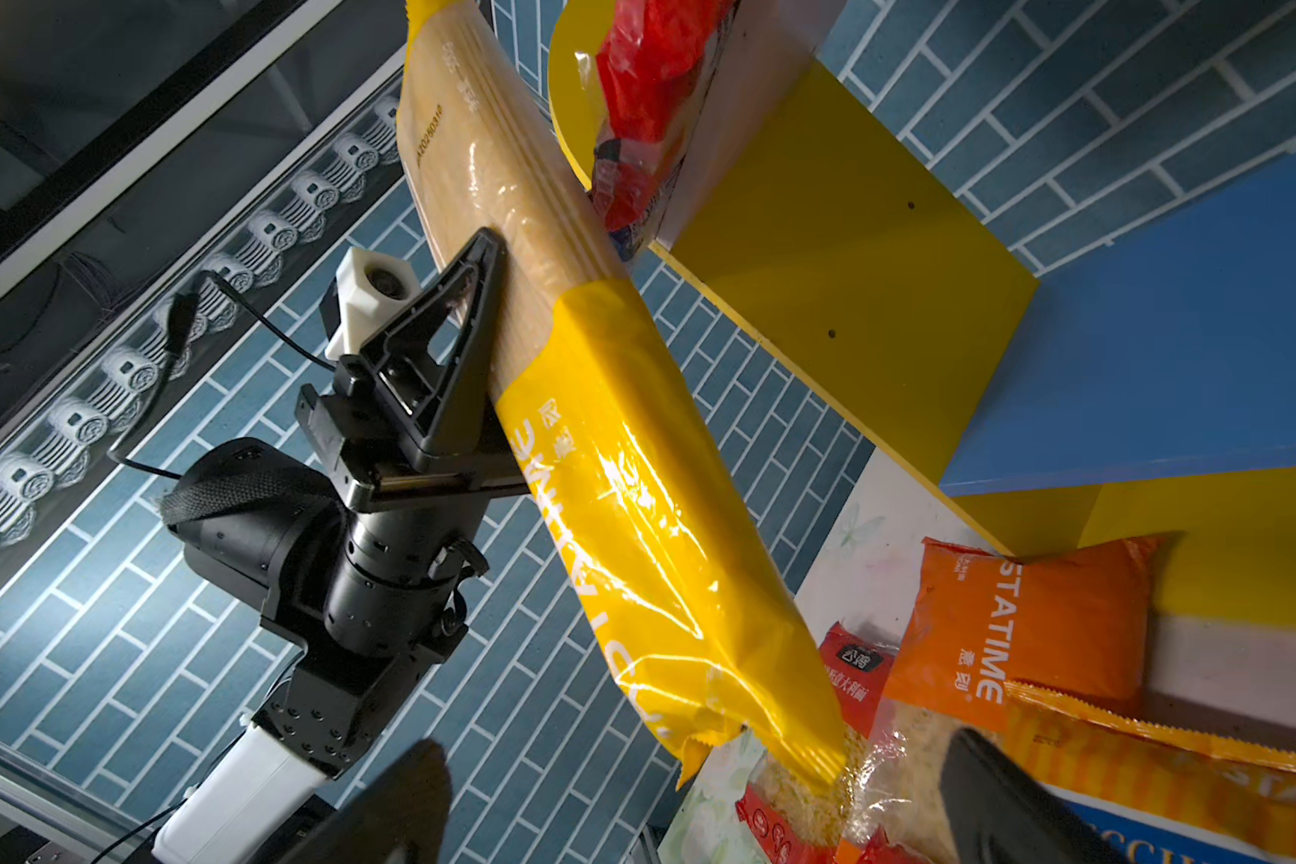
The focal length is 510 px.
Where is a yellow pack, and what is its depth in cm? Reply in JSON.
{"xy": [702, 637], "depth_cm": 13.9}
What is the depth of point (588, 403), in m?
0.160
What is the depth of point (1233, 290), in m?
0.261
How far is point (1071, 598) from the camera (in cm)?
33.1
